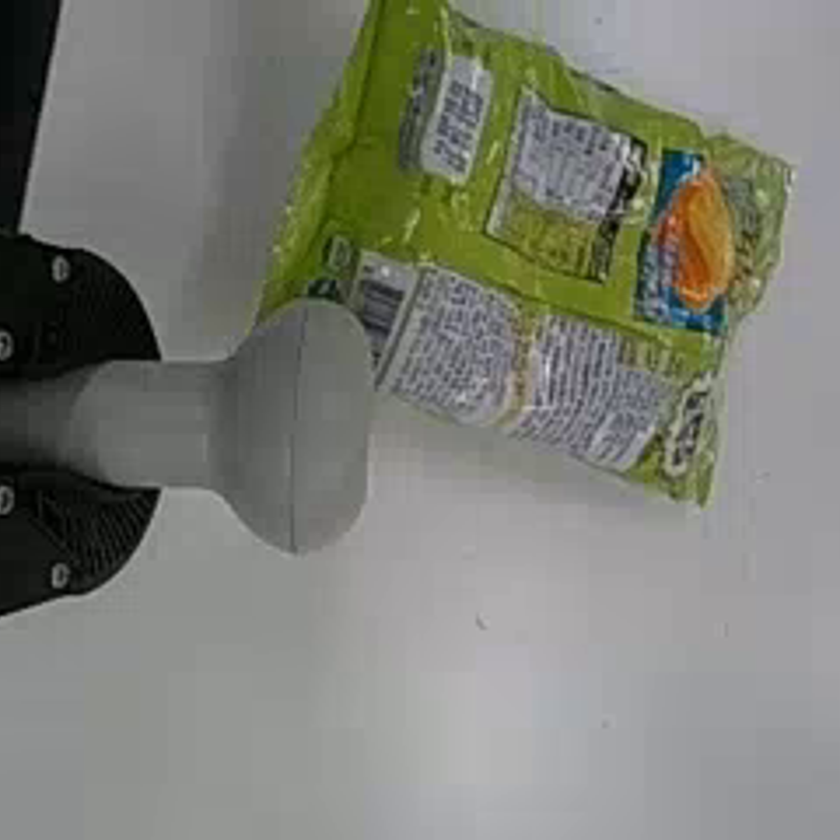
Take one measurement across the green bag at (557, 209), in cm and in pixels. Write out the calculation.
Physical span ≈ 14.4 cm
Edge pixels: (462, 422), (611, 89)
Span in pixels = sqrt((611 - 462)^2 + (422 - 89)^2) = 365 px
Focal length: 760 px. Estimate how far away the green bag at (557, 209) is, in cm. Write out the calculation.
Distance from the camera = focal length * physical span / span in pixels = 760 * 14.4 / 365 = 30.0 cm
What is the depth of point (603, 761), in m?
0.40
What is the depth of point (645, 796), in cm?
41.7
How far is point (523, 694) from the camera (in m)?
0.37
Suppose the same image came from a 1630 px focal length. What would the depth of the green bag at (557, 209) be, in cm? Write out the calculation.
Distance from the camera = focal length * physical span / span in pixels = 1630 * 14.4 / 365 = 64.3 cm
